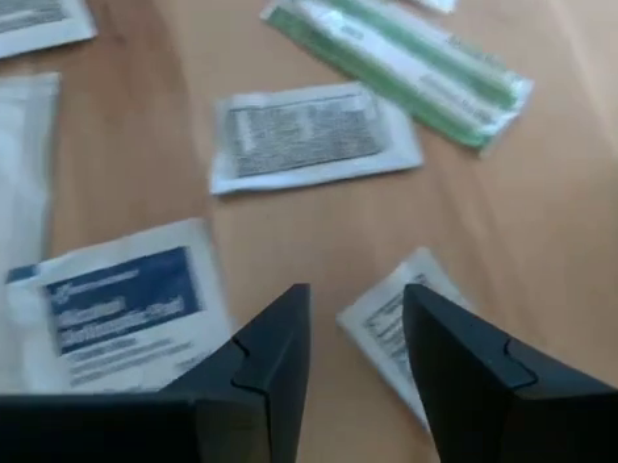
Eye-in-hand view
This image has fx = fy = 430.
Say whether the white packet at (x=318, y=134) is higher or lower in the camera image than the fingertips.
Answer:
In the camera image, the white packet at (x=318, y=134) appears higher than the fingertips.
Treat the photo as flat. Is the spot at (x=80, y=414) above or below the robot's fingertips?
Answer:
The spot at (x=80, y=414) appears below the robot's fingertips in the photo.
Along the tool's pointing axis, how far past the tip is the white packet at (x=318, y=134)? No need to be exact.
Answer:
Around 4 centimeters forward.
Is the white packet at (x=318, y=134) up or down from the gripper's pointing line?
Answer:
Move the gripper up.
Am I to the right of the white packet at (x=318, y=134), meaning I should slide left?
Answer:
yep
